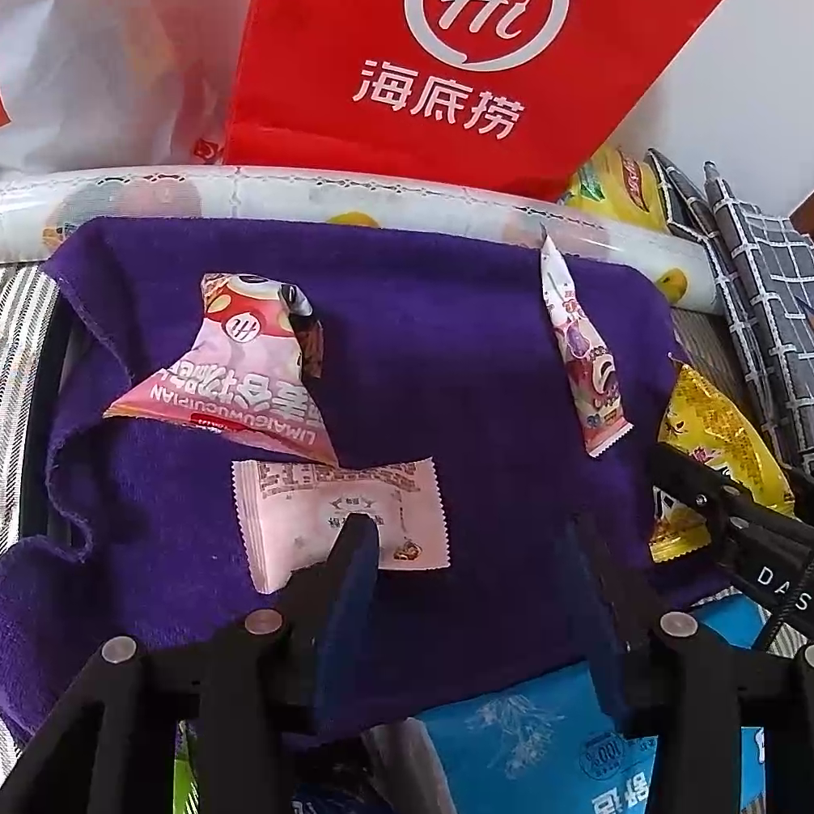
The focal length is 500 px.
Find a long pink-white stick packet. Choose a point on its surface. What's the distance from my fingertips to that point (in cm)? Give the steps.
Where the fingertips would meet: pixel (471, 531), depth ≈ 13.1 cm
Long pink-white stick packet: pixel (580, 353), depth ≈ 25.3 cm
Forward = object depth - fingertip depth = 25.3 - 13.1 = 12.2 cm
Right of the fingertips ≈ 5.6 cm
Down from the fingertips ≈ -6.0 cm
Total distance = √(forward² + right² + down²) = √(12.2² + 5.6² + (-6.0)²) = 14.7 cm
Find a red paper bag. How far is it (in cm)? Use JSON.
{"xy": [463, 28], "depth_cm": 20.2}
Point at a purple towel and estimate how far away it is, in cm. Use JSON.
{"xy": [446, 353], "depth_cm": 24.9}
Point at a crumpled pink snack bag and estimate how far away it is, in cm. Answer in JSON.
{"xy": [236, 370], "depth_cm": 14.5}
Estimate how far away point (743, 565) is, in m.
0.14
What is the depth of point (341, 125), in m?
0.24
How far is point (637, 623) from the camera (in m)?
0.08
